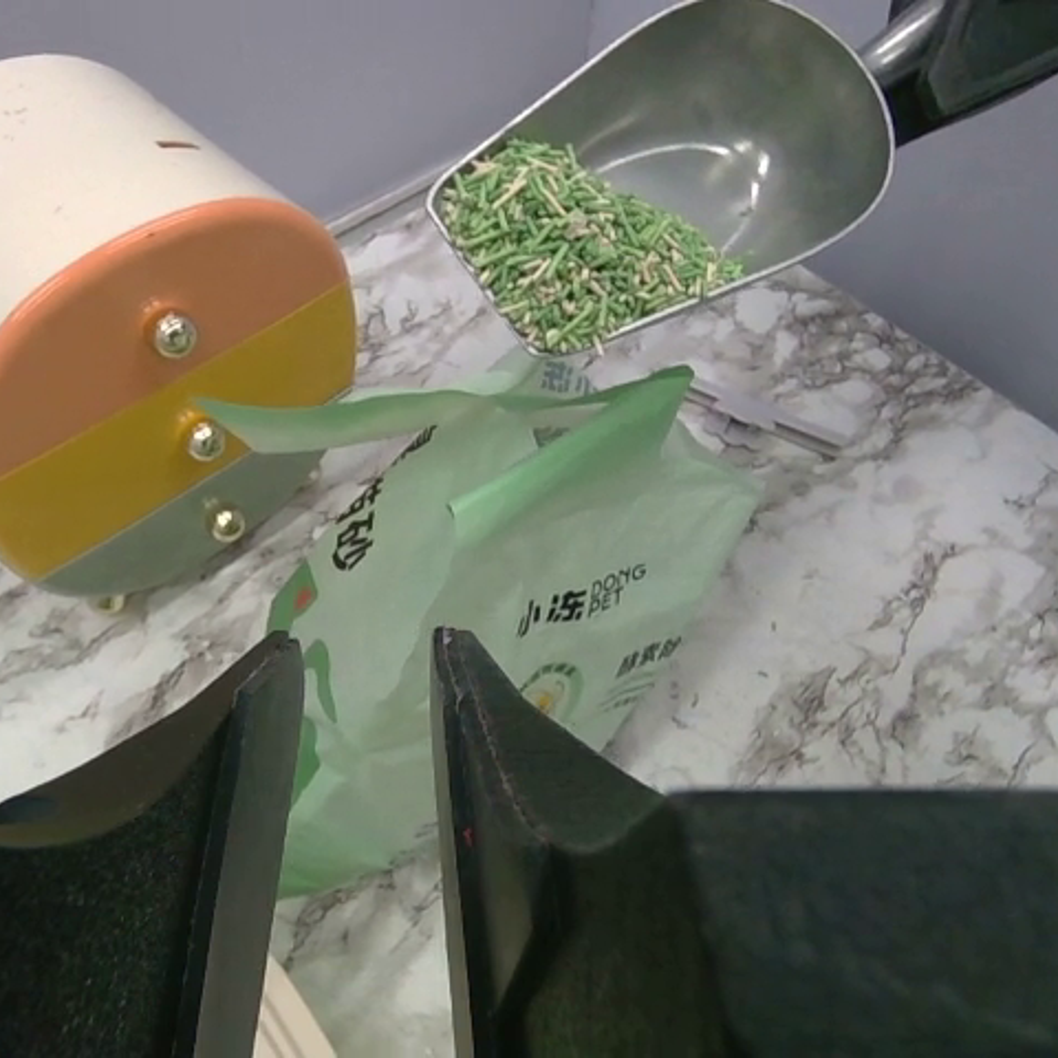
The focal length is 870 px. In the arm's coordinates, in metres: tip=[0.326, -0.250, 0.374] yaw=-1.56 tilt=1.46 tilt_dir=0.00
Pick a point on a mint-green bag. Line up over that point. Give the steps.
Mint-green bag: at (554, 519)
Going straight down, the gripper lands at: (371, 959)
Offset right in the picture ≈ 0.058 m
Offset up in the picture ≈ 0.090 m
Picture right, in the arm's axes = (cos(yaw), sin(yaw)) = (cos(-1.56), sin(-1.56)) = (0.011, -1.000)
Picture up, in the arm's axes = (-sin(yaw), cos(yaw)) = (1.000, 0.011)
Move = offset right * picture right + offset up * picture up = 0.058 * (0.011, -1.000) + 0.090 * (1.000, 0.011) = (0.091, -0.057) m
Goal = tip + move = (0.326, -0.250) + (0.091, -0.057) = (0.417, -0.307) m
Distance to move = sqrt(0.091^2 + (-0.057)^2) = 0.107 m
Lined up before moving (within 0.02 m)? 0.107 >= 0.02, so no
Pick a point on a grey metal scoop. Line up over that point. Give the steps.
Grey metal scoop: at (730, 111)
Going straight down, the gripper lands at: (371, 959)
Offset right in the picture ≈ 0.108 m
Offset up in the picture ≈ 0.185 m
Picture right, in the arm's axes = (cos(yaw), sin(yaw)) = (cos(-1.56), sin(-1.56)) = (0.011, -1.000)
Picture up, in the arm's axes = (-sin(yaw), cos(yaw)) = (1.000, 0.011)
Move = offset right * picture right + offset up * picture up = 0.108 * (0.011, -1.000) + 0.185 * (1.000, 0.011) = (0.186, -0.106) m
Goal = tip + move = (0.326, -0.250) + (0.186, -0.106) = (0.512, -0.356) m
Distance to move = sqrt(0.186^2 + (-0.106)^2) = 0.214 m
Lined up before moving (within 0.02 m)? 0.214 >= 0.02, so no
